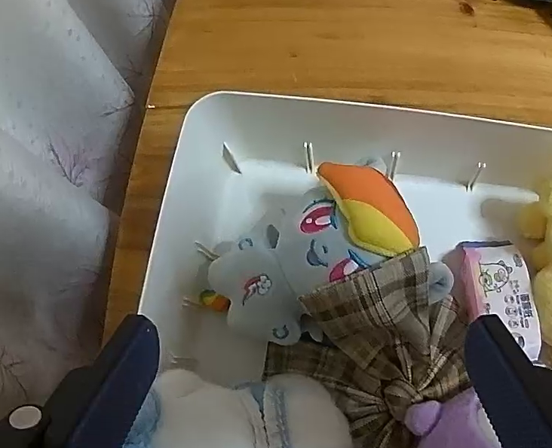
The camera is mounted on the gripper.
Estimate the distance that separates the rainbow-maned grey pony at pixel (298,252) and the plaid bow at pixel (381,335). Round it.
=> 6 centimeters.
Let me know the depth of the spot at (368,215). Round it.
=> 24 centimeters.
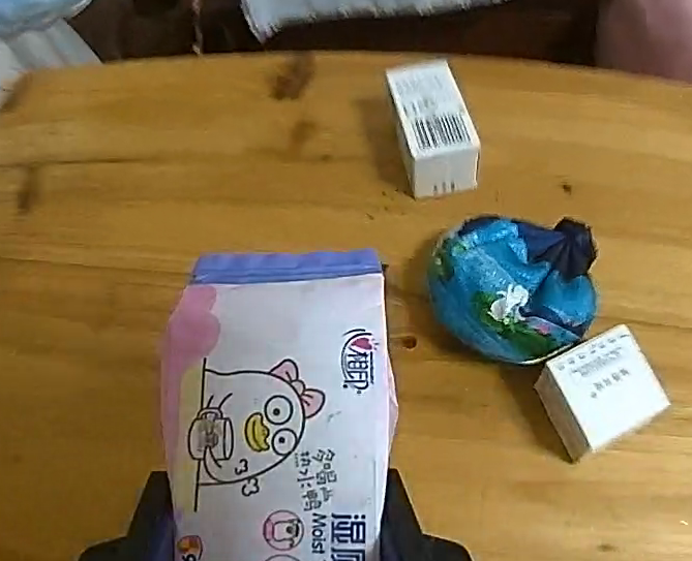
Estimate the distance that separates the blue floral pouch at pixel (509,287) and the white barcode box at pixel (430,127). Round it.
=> 9 centimeters.
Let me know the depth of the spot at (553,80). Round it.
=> 35 centimeters.
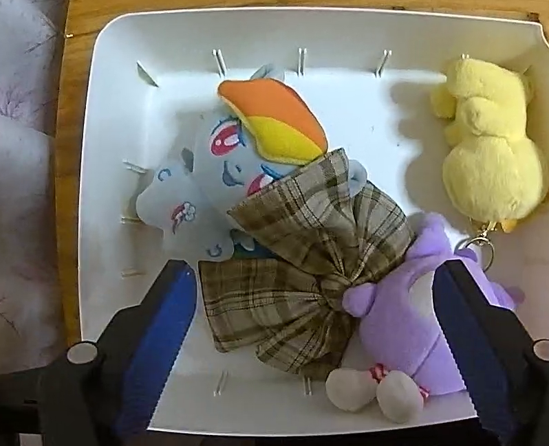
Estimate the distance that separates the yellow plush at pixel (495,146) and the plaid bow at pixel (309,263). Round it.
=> 14 centimeters.
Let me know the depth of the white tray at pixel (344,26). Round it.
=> 23 centimeters.
